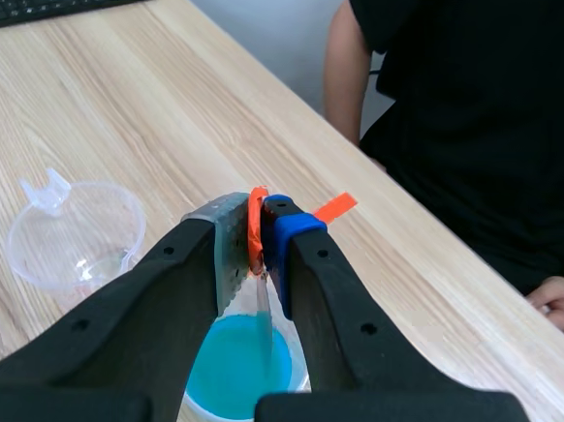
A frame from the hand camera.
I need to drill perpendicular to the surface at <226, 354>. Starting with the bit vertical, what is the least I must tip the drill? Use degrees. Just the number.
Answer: 11
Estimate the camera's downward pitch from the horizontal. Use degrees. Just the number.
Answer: 55
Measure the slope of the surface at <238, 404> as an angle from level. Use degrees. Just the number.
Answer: 33
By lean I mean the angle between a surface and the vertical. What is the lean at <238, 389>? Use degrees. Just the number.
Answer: 78
